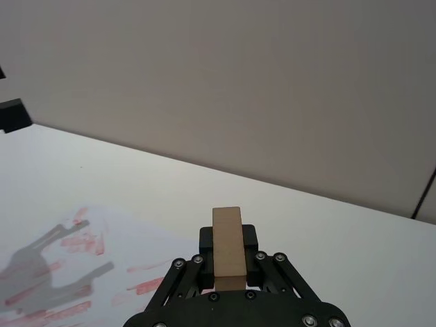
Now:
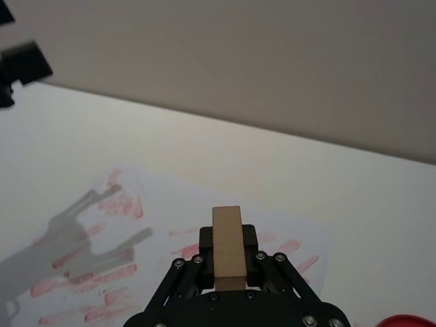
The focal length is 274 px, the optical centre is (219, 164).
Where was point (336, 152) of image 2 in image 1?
[289, 197]
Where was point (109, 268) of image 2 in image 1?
[64, 304]
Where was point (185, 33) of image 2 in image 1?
[158, 87]
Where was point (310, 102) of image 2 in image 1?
[266, 152]
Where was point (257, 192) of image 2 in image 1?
hidden
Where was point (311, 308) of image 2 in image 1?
on the gripper
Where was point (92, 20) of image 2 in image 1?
[76, 69]
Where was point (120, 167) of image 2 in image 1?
[88, 205]
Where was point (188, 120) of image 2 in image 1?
[158, 162]
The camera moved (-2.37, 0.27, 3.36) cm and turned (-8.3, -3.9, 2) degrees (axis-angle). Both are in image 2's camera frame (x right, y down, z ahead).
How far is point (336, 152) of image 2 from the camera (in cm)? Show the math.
Match in image 1: (289, 197)
Lens distortion: small
With the camera's turn undone = (289, 197) rotated by (8.3, 3.9, -2) degrees = (309, 155)
Shift in x = 309 - 336 = -27 px
Pixels from centre = 309 - 219 = 90 px
Depth = (focal length · move right - pixels from centre · move ahead) / shift = (274 · (-2.37) - 90 · 3.36) / (-27) = (-649.38 - 302.4) / (-27) = -951.78 / (-27) = 35.3 cm
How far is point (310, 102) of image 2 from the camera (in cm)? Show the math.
Match in image 1: (266, 152)
Lens distortion: small
With the camera's turn undone = (266, 152) rotated by (8.3, 3.9, -2) degrees = (285, 109)
Shift in x = 285 - 310 = -25 px
Pixels from centre = 285 - 219 = 66 px
Depth = (focal length · move right - pixels from centre · move ahead) / shift = (274 · (-2.37) - 66 · 3.36) / (-25) = (-649.38 - 221.76) / (-25) = -871.14 / (-25) = 34.8 cm
